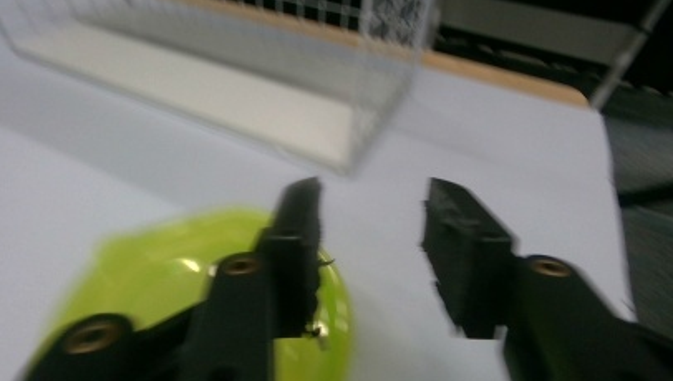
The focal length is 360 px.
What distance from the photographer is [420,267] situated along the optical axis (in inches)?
8.88

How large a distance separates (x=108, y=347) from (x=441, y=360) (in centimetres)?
17.1

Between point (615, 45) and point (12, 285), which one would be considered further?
point (615, 45)

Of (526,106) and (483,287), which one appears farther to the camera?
(526,106)

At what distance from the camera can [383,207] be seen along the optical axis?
261 mm

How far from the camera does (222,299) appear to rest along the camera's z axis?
0.061m

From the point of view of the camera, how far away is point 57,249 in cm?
21.8

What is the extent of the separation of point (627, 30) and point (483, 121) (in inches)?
55.81

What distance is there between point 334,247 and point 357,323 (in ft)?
0.172

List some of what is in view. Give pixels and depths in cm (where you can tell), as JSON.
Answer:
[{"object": "bowl", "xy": [153, 284]}, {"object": "tabletop", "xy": [518, 133], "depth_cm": 34.2}]

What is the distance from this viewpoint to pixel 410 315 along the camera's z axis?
20.2cm

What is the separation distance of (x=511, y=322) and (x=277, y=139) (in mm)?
242

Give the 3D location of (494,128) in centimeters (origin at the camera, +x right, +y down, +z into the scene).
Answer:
(15.2, -6.0, 34.6)

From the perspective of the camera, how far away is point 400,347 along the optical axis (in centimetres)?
18.9

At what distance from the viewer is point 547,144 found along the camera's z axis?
0.332 metres

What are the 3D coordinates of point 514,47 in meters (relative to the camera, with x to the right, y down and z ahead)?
(0.775, -0.624, 1.557)

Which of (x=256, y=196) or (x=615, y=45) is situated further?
(x=615, y=45)

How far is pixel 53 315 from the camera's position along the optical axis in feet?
0.619
